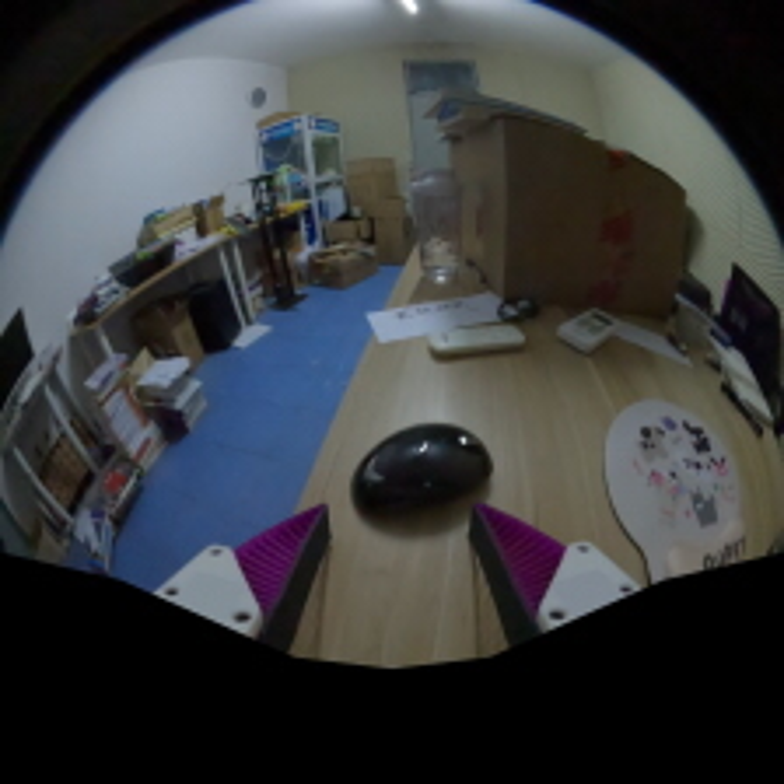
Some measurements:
Tell me how wide the black mouse is. No need to be exact.
~6 centimetres.
What is the true length of the black mouse, not its size in pixels? No need to be exact.
~10 centimetres.
Could you estimate how far the black mouse is from the camera? No need to be exact.
~20 centimetres.
